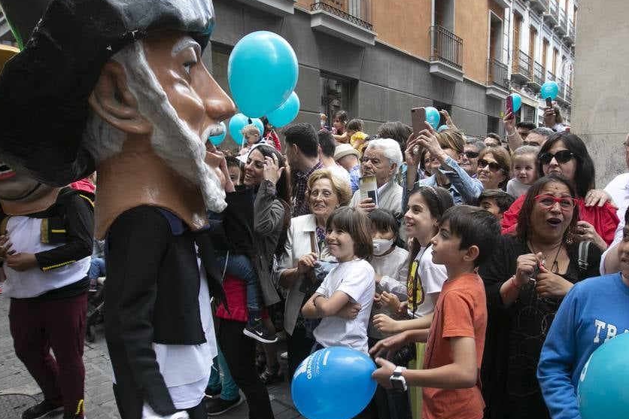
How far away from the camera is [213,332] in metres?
1.93

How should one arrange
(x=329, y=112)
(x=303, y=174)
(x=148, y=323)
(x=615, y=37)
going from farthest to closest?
(x=329, y=112) > (x=615, y=37) > (x=303, y=174) > (x=148, y=323)

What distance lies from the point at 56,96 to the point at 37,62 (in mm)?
97

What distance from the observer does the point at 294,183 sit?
429cm

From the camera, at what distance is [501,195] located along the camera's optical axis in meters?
2.95

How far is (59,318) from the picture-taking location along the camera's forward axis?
3.35 meters

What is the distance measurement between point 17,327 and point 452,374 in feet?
10.1

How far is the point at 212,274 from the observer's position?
188 cm

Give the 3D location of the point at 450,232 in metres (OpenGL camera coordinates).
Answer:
(0.58, -0.10, -1.94)

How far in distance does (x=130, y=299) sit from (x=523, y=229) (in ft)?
6.06

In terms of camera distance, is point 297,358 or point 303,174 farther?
point 303,174

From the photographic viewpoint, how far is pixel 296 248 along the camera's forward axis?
3.35 metres

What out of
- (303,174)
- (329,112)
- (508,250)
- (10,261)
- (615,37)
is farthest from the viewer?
(329,112)

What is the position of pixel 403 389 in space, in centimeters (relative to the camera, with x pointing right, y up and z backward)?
(34, -69, -170)

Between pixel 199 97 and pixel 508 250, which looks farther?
pixel 508 250

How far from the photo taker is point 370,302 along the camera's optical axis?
2.68 m

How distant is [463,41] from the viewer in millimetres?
16657

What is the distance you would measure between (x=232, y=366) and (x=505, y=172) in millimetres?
2676

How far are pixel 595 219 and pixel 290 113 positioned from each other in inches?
111

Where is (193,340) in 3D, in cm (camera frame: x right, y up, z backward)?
(-41, -46, -164)

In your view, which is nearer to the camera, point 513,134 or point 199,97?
point 199,97

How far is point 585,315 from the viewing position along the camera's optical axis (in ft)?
5.18

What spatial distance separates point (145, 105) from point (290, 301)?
1960 millimetres
